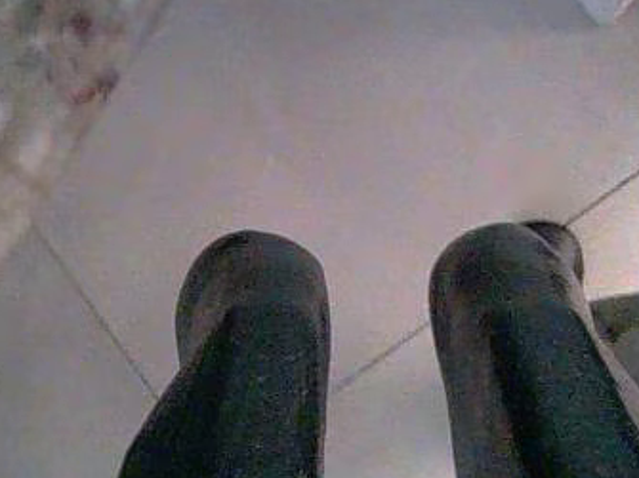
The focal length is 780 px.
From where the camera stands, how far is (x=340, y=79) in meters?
0.648

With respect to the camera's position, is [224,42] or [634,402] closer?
[634,402]

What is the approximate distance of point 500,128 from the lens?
24.29 inches

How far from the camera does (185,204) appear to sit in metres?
0.693

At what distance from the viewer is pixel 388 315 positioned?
2.143ft

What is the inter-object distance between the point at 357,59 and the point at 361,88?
24mm

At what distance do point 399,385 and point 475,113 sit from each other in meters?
0.235

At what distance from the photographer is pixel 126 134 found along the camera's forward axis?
2.303 feet

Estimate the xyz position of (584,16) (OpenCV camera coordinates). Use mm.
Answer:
(205, -172, 595)

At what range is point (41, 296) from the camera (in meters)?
0.738

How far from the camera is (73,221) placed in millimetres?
724

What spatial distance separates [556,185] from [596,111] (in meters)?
0.065

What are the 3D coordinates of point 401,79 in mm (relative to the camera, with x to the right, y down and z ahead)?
(67, -131, 634)

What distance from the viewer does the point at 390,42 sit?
634mm

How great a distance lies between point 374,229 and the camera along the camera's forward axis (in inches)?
25.57

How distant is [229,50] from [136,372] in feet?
1.000

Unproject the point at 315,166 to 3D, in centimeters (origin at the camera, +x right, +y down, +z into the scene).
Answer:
(-0.3, -6.1, 65.9)

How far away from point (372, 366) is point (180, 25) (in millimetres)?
341

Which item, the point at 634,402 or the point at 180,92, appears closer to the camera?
the point at 634,402

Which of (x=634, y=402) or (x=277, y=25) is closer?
(x=634, y=402)

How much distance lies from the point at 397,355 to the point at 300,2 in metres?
0.308
